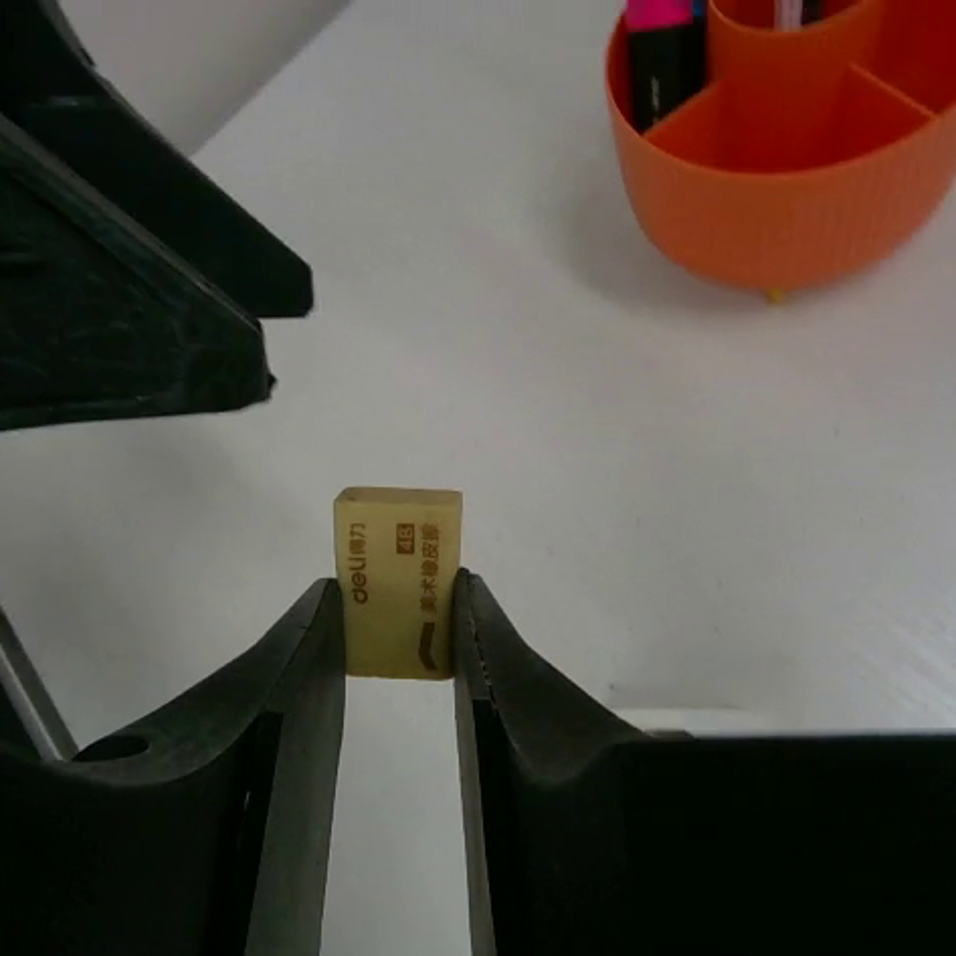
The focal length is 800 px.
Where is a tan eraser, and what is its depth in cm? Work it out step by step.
Position in the image: (397, 534)
Opposite edges: (391, 675), (398, 489)
Apparent span = √((398 - 391)² + (675 - 489)²) = 186 px
True span ≈ 3.4 cm
Distance from the camera = focal length · true span / apparent span = 800 · 3.4 / 186 = 14.6 cm
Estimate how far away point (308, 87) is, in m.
0.550
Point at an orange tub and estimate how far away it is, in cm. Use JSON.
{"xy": [827, 132], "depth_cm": 31.5}
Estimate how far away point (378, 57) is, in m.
0.536
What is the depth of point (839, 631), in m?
0.313
